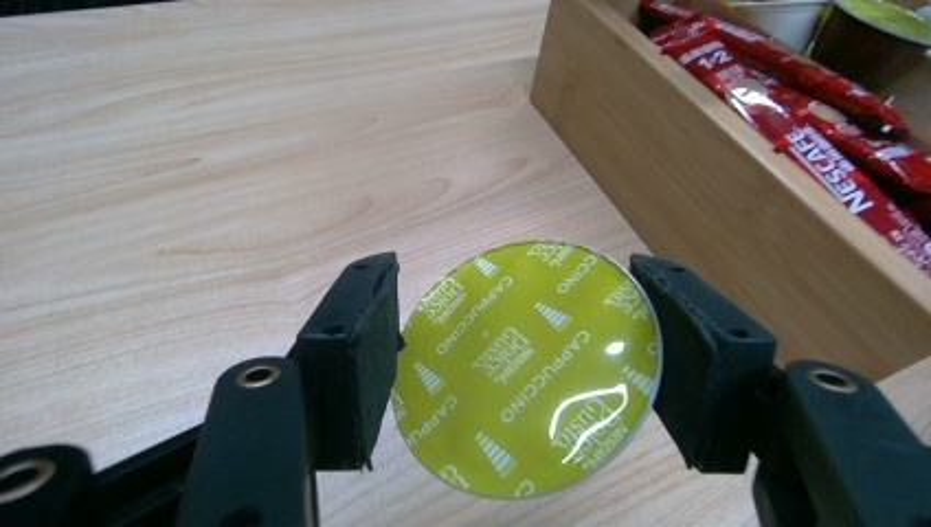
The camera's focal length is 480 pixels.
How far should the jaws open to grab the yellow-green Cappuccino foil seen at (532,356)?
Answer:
The yellow-green Cappuccino foil seen at (532,356): about 5 cm.
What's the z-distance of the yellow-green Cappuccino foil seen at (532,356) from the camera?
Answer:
Approximately 8 cm.
